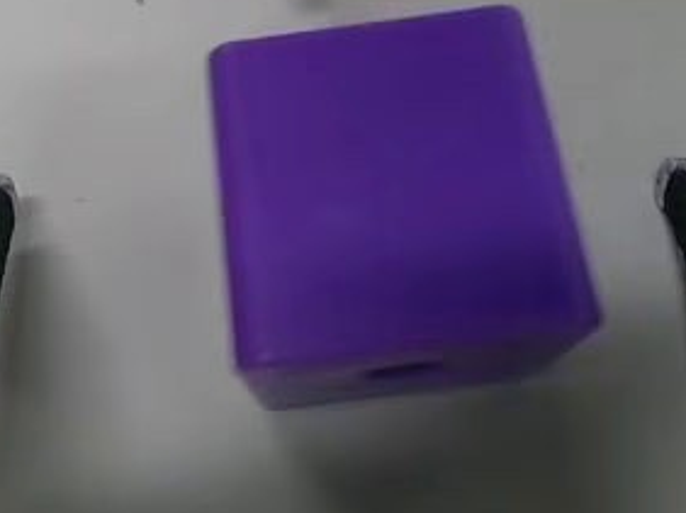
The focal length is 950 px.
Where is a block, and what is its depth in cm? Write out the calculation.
Pixel: (395, 190)
Edge pixels: (224, 231), (569, 184)
Span in pixels = √((569 - 224)² + (231 - 184)²) = 348 px
True span ≈ 3.0 cm
Depth = focal length × true span / span in pixels = 950 × 3.0 / 348 = 8.2 cm
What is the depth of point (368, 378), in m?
0.085
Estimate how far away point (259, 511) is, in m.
0.093
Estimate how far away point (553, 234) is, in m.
0.079
